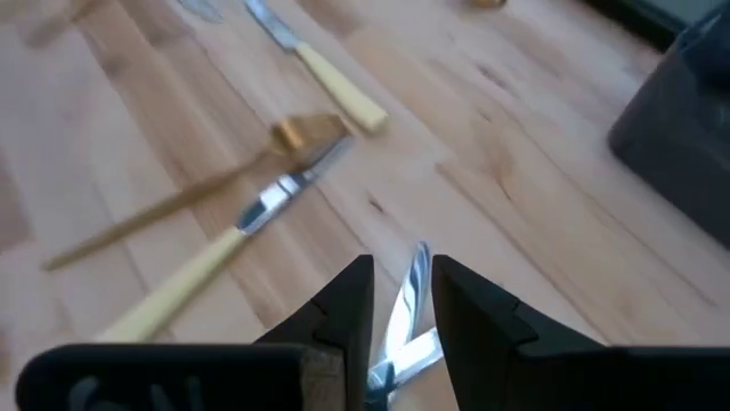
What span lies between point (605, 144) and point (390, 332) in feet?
0.708

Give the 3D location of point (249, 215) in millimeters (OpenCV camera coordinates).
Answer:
(-82, 5, 246)

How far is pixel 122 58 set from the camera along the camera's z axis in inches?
12.32

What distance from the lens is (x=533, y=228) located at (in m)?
0.248

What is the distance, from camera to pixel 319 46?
1.062ft

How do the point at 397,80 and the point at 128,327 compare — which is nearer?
the point at 128,327

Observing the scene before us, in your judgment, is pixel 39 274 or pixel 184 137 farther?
pixel 184 137

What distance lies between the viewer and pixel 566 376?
4.5cm

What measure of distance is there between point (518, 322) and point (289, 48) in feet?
1.037

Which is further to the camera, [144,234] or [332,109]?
[332,109]

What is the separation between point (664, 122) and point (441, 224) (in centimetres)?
15.6

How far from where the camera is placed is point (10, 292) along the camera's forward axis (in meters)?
0.222

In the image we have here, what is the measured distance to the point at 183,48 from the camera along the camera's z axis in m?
0.320

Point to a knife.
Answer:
[402, 320]

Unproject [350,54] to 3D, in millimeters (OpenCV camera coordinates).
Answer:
(-19, -132, 320)

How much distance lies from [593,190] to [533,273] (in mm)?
83

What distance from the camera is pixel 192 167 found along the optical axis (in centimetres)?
26.5

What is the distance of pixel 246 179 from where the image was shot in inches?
10.27
